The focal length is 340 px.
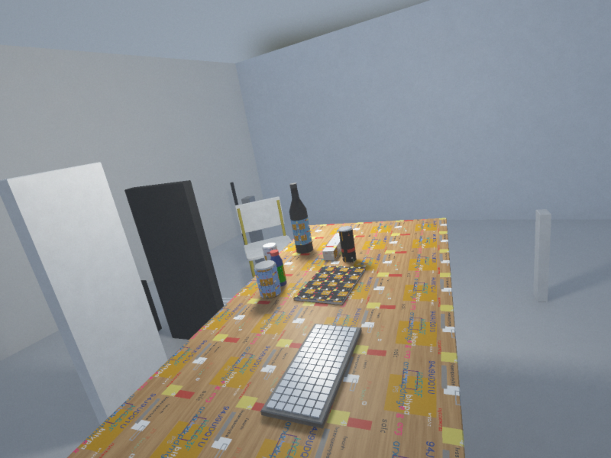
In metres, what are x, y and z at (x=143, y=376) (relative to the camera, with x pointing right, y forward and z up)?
(-0.997, 2.119, -0.912)

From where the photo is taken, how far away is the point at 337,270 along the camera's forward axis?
4.063ft

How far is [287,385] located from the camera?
724mm

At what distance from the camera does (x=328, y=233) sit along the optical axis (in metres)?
1.693

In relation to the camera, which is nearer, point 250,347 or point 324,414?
point 324,414

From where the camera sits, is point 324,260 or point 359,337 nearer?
point 359,337

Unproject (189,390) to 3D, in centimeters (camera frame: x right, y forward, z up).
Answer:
(-26.5, 78.1, -36.8)

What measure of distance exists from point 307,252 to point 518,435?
1244 millimetres

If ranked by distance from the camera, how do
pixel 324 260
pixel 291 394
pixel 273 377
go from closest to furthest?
pixel 291 394 < pixel 273 377 < pixel 324 260

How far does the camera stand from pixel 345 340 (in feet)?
2.737

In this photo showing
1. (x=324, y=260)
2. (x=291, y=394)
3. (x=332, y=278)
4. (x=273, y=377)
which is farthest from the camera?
(x=324, y=260)

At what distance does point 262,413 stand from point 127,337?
1.682 m

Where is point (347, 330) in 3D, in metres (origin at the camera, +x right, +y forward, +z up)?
(0.108, 0.871, -0.257)

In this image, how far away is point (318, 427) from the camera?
2.053ft

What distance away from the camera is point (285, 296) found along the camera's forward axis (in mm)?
1136

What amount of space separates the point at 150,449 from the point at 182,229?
1848 mm

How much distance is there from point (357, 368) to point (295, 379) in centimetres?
13.8

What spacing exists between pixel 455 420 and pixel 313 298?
1.792 ft

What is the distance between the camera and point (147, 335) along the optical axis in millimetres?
2155

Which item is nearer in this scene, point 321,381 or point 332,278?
point 321,381

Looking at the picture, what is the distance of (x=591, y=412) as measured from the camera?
5.154ft

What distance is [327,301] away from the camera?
1.042m

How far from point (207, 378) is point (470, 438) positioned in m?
1.361
